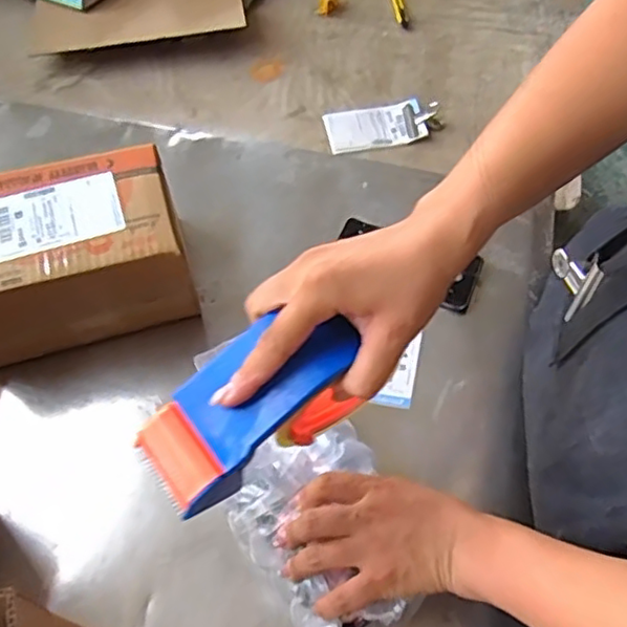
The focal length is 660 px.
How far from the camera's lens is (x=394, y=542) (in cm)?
46.3

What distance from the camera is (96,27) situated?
1.017 meters

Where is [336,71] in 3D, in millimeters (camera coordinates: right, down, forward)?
(35, -359, 972)

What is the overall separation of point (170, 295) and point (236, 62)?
20.08 inches

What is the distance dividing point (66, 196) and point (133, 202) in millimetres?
63

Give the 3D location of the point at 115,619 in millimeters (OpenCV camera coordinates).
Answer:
(-158, 247, 555)

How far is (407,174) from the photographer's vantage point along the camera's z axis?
798 millimetres

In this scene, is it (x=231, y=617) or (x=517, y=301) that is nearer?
(x=231, y=617)

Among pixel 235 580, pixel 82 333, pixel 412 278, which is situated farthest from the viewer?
pixel 82 333

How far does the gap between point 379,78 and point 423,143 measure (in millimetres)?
152

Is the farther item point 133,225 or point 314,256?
point 133,225

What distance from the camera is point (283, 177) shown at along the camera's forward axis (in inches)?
32.08

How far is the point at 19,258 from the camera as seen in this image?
60.9cm

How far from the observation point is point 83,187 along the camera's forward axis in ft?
2.147

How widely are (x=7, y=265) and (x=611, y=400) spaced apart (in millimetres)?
509

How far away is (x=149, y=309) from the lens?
0.659m

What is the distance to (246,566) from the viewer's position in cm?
57.5

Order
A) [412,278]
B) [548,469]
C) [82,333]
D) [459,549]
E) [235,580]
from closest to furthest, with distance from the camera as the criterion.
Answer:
1. [412,278]
2. [459,549]
3. [548,469]
4. [235,580]
5. [82,333]

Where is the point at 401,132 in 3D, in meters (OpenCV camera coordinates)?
(0.121, -0.248, 0.891)

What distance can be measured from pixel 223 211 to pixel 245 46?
0.376m

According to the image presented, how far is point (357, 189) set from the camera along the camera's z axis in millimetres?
793

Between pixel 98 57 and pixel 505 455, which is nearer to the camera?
pixel 505 455

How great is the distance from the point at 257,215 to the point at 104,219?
0.195m
